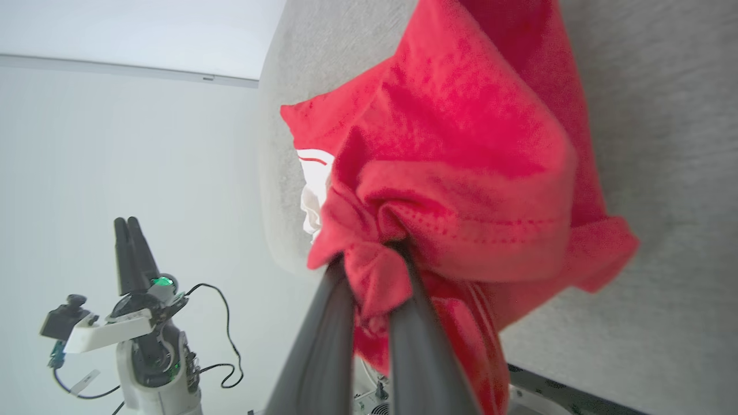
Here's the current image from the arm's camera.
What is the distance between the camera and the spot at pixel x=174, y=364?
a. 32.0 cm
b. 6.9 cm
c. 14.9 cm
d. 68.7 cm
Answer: a
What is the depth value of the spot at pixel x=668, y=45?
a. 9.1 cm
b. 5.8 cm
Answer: a
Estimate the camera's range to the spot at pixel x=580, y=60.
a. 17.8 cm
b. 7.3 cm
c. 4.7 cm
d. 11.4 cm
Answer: d
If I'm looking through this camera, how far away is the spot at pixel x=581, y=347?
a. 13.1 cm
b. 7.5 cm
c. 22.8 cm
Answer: a
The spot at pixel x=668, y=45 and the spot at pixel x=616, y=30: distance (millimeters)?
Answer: 19 mm
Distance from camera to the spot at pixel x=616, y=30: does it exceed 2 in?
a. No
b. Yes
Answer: b
